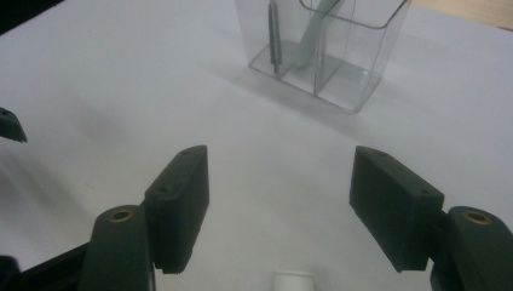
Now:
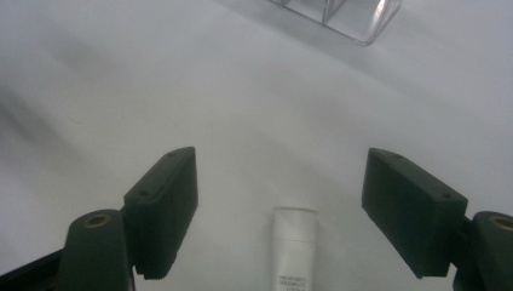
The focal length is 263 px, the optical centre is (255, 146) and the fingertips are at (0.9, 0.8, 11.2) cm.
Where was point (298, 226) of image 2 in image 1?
[298, 288]
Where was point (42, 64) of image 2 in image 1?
[66, 135]
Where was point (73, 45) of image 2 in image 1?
[94, 117]
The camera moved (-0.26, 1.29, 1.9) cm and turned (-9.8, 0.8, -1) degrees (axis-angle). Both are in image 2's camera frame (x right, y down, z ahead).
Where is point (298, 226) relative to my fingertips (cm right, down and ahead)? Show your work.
Match in image 1: (298, 288)
Lens distortion: small, but there's too little parallax to triangulate reliably
Depth by eye ≈ 13.9 cm
Right of the camera = (x - centre x) * depth / focal length = (298 - 255) * 13.9 / 263 = 2.3 cm
Down from the camera = (y - centre y) * depth / focal length = (226 - 146) * 13.9 / 263 = 4.2 cm
Offset = (right, down, depth) - fingertips = (2.3, 4.2, 13.9) - (0.9, 0.8, 11.2) = (1.4, 3.4, 2.7) cm
Is that point where the fingertips would close? no
